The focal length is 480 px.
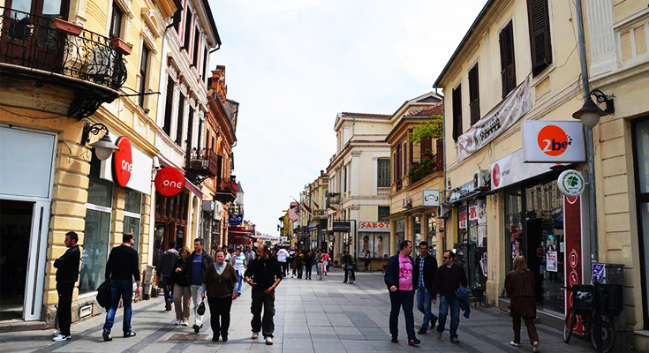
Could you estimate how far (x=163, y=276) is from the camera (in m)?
13.0

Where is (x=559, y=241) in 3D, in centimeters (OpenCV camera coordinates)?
(522, 144, 1065)

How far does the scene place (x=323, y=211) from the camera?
5919 centimetres

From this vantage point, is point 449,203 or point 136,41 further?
point 449,203

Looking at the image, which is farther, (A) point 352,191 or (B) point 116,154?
(A) point 352,191

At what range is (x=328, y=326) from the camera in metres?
10.6

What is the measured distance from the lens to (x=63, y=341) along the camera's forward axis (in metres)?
8.20

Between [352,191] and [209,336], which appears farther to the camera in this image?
[352,191]

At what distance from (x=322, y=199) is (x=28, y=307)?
54093 mm

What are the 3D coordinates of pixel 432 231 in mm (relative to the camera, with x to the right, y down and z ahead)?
(5259, 2694, 23406)

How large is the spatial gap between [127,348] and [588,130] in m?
9.00

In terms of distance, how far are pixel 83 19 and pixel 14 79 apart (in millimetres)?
1998

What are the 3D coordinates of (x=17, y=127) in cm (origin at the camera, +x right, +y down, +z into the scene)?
(-589, -94, 920)

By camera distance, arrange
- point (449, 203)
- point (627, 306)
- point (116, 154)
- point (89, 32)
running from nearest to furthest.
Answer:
point (627, 306) < point (89, 32) < point (116, 154) < point (449, 203)

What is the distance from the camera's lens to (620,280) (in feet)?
26.9

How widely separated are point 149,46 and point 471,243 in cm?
1250

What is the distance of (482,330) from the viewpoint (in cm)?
1058

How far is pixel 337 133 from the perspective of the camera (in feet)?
167

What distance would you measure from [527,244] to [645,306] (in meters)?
4.47

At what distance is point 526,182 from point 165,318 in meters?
9.60

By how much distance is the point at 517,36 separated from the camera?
12.9 metres

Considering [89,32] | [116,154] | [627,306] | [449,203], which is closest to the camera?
[627,306]

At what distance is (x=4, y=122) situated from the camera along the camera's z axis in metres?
9.01
